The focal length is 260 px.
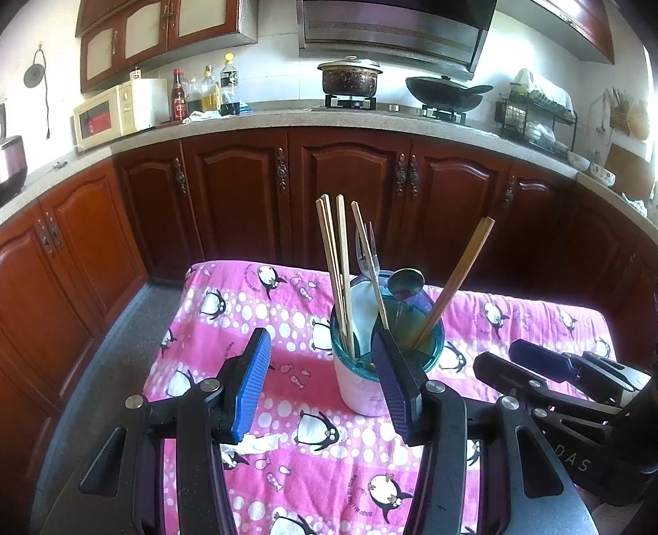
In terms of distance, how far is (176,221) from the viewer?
0.969 metres

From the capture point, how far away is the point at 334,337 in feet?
0.821

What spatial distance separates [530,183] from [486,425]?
110.5 cm

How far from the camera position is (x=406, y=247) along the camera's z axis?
1.000m

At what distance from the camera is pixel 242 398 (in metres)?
0.074

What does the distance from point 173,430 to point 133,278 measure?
1342 millimetres

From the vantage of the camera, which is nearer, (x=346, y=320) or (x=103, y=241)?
(x=346, y=320)

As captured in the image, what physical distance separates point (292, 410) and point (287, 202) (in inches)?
29.79

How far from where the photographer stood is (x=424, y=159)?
79.5 cm

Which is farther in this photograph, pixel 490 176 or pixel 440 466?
pixel 490 176

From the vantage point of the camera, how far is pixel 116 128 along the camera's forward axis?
0.841 meters

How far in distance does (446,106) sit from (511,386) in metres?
1.089

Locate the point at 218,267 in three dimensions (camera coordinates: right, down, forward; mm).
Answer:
(-198, 0, 449)

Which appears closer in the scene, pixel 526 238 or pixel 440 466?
pixel 440 466

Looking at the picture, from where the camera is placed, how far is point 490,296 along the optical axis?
0.394m

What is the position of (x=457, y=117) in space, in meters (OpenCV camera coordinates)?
(0.576, -0.666, 0.936)

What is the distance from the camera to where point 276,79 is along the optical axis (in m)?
1.089

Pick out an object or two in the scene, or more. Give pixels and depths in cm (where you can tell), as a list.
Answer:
- microwave (110,117)
- pink penguin cloth (239,293): 40.9 cm
- table run dark wooden cabinets (350,196)
- crumpled white tissue (256,444): 23.9 cm
